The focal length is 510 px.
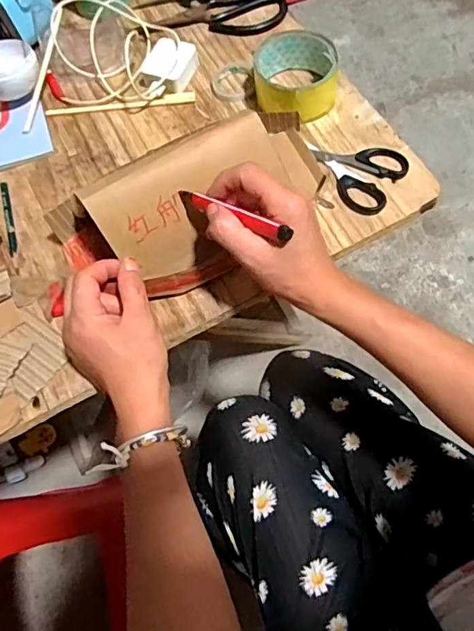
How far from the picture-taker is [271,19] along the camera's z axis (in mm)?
604

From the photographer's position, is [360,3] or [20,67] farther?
[360,3]

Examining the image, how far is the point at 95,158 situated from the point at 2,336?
207 mm

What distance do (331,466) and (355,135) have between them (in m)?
0.35

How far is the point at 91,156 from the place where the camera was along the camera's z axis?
1.797ft

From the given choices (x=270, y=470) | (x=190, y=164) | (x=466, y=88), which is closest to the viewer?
(x=190, y=164)

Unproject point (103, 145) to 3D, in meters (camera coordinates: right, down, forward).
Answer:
(-0.141, -0.182, 0.553)

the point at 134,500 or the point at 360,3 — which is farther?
the point at 360,3

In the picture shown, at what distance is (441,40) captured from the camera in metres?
1.31

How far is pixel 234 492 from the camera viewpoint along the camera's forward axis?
0.51m

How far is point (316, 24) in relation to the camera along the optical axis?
4.577ft

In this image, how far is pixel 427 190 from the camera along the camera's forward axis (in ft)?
1.60

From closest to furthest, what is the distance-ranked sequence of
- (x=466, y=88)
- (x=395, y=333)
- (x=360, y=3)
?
(x=395, y=333), (x=466, y=88), (x=360, y=3)

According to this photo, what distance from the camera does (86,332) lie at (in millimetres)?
391

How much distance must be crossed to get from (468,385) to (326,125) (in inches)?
12.55

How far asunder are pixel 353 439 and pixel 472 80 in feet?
3.82

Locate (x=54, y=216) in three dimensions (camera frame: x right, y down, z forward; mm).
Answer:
(-166, -91, 481)

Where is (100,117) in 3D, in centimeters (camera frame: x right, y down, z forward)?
(-14.8, -21.8, 56.8)

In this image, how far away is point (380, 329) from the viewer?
1.205 ft

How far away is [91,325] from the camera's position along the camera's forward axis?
0.39m

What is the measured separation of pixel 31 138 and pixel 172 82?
163mm

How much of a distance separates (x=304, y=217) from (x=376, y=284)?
0.74m

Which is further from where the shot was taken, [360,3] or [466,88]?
[360,3]
